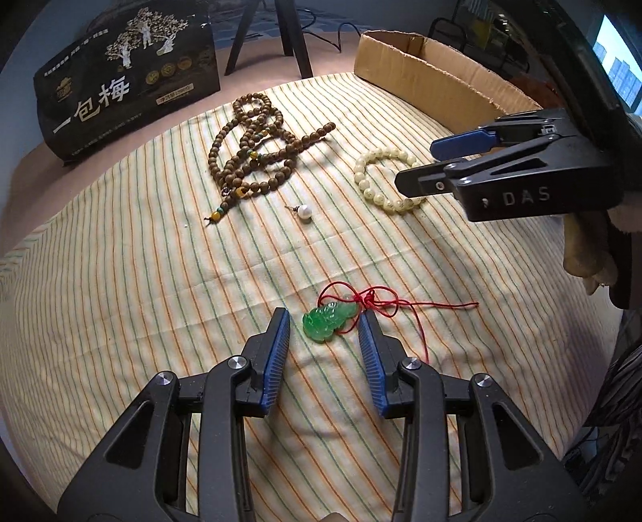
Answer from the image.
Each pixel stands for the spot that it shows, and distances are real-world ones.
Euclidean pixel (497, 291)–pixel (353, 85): 0.262 meters.
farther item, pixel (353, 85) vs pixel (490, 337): Pixel (353, 85).
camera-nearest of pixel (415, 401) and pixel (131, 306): Pixel (415, 401).
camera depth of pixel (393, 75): 0.214 meters.
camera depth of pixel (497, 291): 0.140 meters.
